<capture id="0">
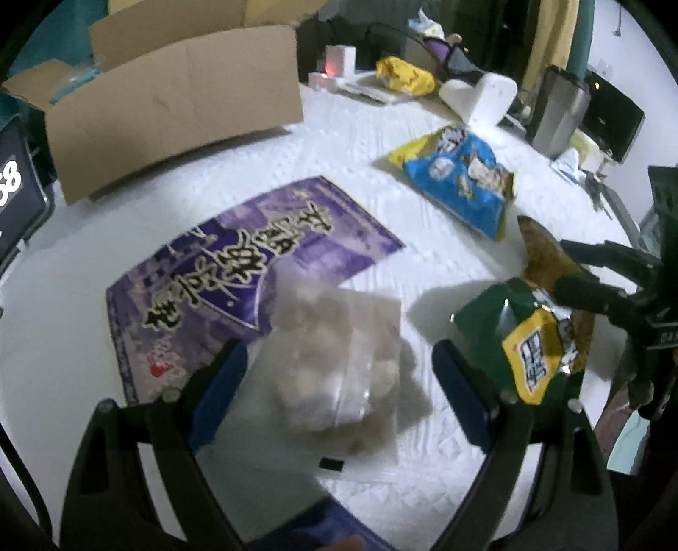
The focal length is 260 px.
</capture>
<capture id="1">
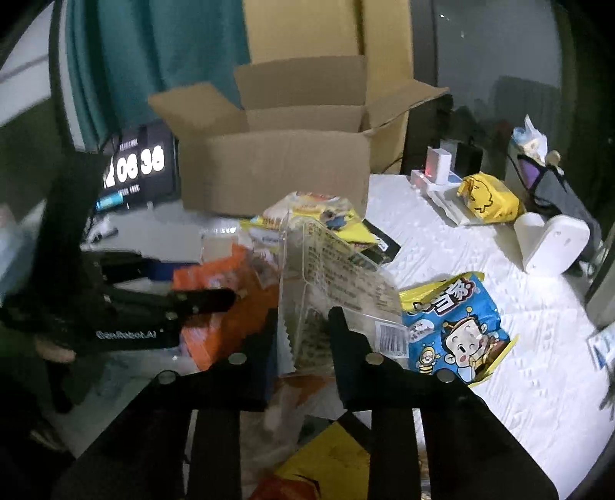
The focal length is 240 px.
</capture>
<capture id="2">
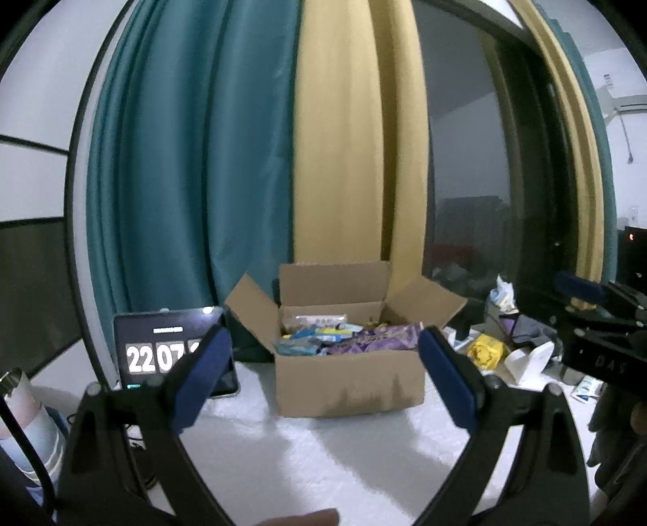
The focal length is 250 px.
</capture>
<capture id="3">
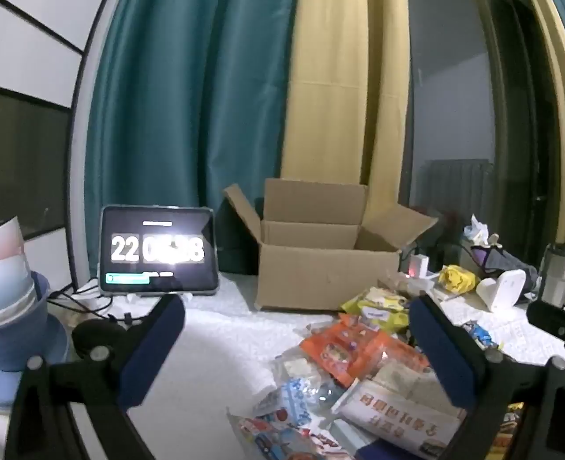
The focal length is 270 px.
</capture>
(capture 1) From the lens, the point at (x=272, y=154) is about 26.4cm away.
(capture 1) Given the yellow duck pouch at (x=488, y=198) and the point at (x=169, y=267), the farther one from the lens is the yellow duck pouch at (x=488, y=198).
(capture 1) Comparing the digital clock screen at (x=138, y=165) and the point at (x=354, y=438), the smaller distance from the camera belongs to the point at (x=354, y=438).
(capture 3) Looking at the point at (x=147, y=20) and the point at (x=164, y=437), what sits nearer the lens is the point at (x=164, y=437).
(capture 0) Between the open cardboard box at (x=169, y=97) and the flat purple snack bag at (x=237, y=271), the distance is 17.8cm.
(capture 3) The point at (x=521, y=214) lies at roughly 91.0cm from the camera.
